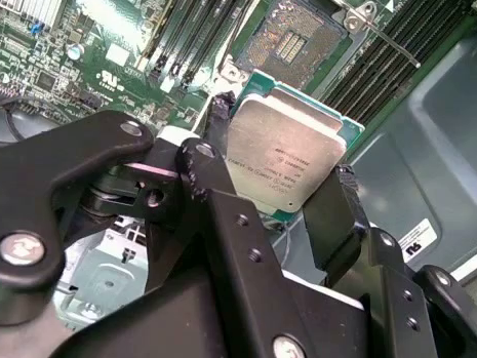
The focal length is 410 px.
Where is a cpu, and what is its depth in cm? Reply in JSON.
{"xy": [287, 151], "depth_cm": 14.6}
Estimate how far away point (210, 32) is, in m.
0.263
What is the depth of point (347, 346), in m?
0.080
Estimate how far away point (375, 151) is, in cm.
29.6
